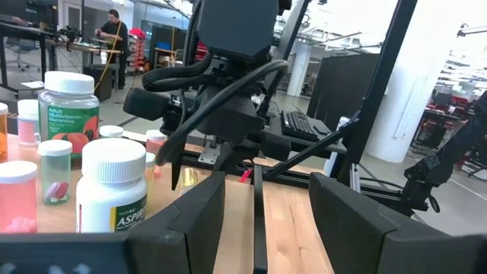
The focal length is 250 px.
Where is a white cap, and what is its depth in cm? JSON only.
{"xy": [114, 155], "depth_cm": 17.4}
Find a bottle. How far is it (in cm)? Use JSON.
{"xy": [112, 183], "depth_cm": 17.5}
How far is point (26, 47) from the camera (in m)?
3.56
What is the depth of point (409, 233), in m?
0.06
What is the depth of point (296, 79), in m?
4.92
